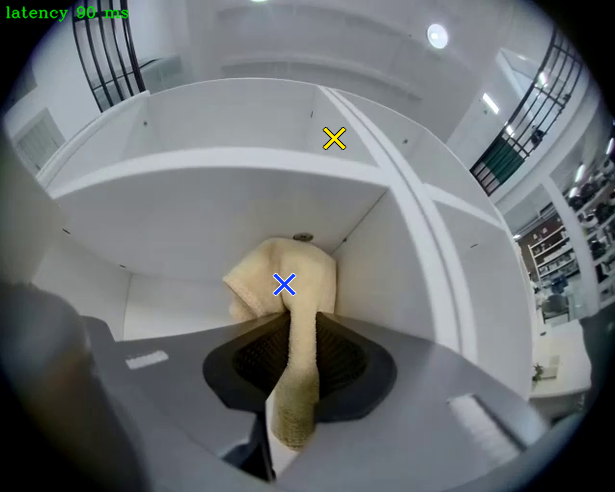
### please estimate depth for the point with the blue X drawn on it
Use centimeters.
The depth is 10.5cm.

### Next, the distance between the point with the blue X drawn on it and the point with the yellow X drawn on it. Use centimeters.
About 14.7cm apart.

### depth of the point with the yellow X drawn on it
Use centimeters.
12.7cm, roughly.

